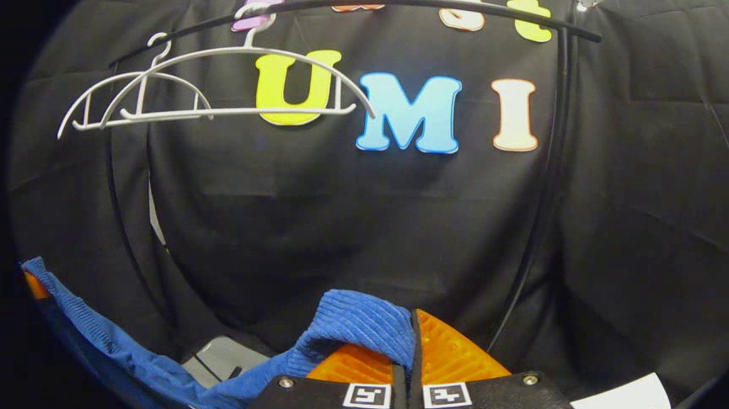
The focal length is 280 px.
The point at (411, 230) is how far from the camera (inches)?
38.8
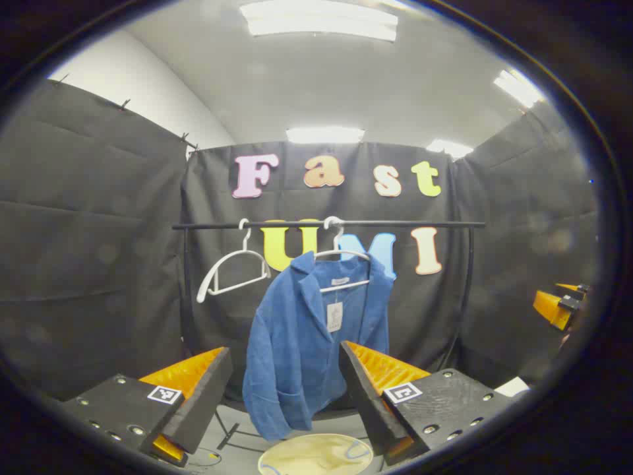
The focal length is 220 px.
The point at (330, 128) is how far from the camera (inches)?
108.8
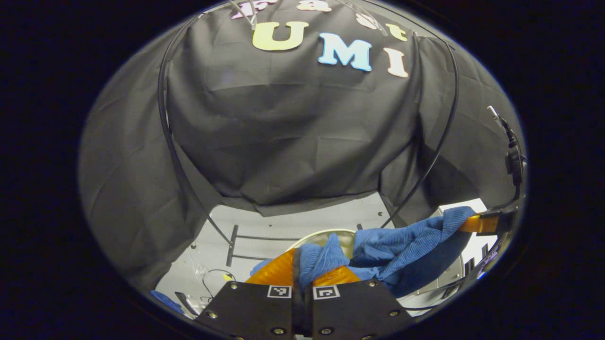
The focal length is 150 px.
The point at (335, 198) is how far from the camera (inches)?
46.8
